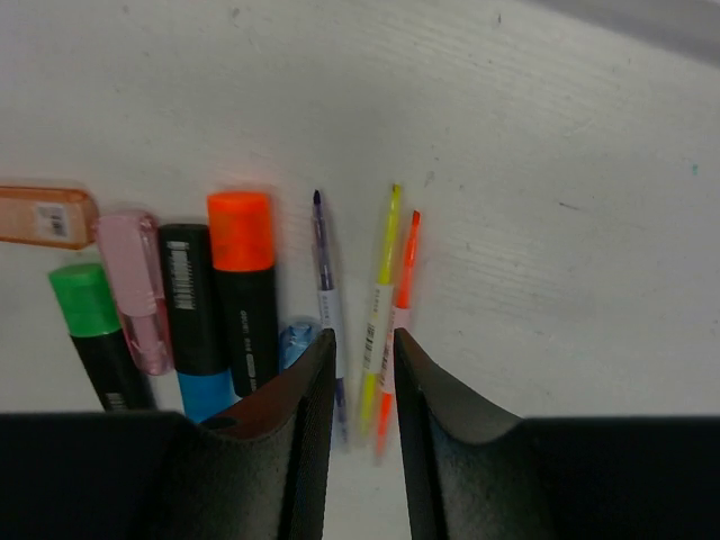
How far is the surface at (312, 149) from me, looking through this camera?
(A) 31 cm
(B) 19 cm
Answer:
B
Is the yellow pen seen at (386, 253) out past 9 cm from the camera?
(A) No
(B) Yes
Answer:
B
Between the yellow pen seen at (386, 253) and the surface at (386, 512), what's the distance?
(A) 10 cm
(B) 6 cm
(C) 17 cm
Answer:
C
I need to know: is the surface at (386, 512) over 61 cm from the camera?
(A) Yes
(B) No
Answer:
B
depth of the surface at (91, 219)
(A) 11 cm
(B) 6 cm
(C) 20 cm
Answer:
C
